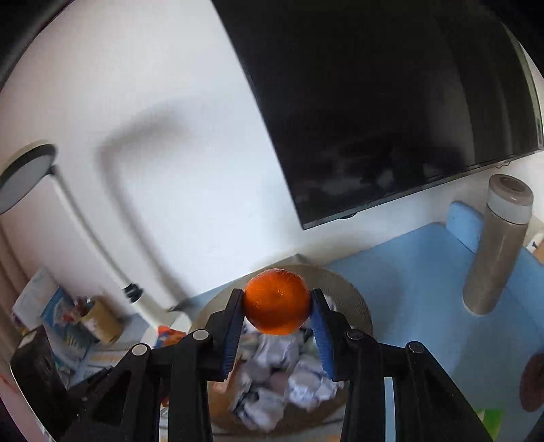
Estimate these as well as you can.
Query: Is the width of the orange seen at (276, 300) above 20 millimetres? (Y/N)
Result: Y
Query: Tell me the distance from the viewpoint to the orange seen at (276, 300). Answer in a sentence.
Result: The estimated depth of the orange seen at (276, 300) from the camera is 103 millimetres.
